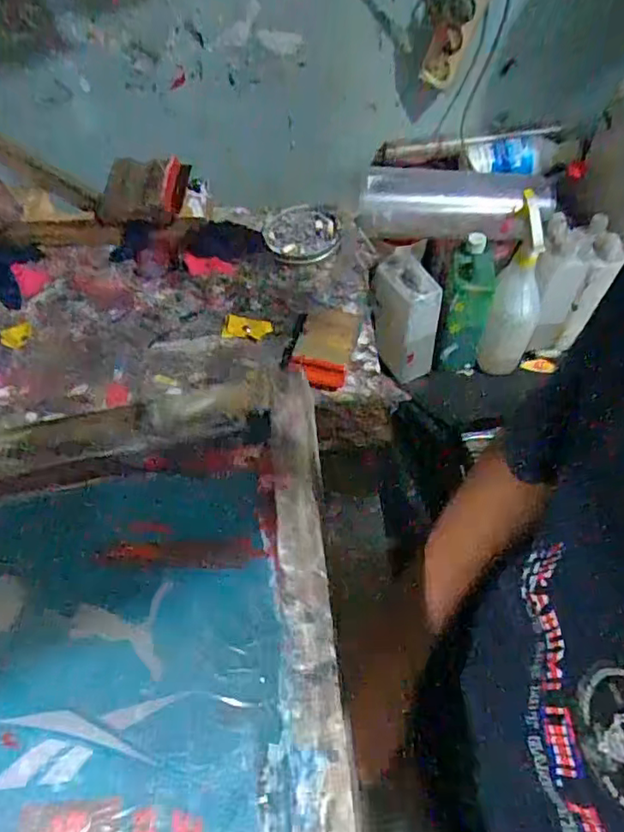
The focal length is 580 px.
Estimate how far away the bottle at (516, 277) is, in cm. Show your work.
Edge pixels: (535, 195), (483, 373)
Actual size ≈ 28.1 cm
Apparent size = √((535 - 483)² + (373 - 195)²) = 185 px
Depth = focal length × actual size / apparent size = 580 × 28.1 / 185 = 88.1 cm
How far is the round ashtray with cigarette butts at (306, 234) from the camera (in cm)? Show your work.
Edge pixels: (261, 234), (340, 234)
Actual size ≈ 10.1 cm
Apparent size = 340 - 261 = 79 px
Depth = focal length × actual size / apparent size = 580 × 10.1 / 79 = 74.2 cm
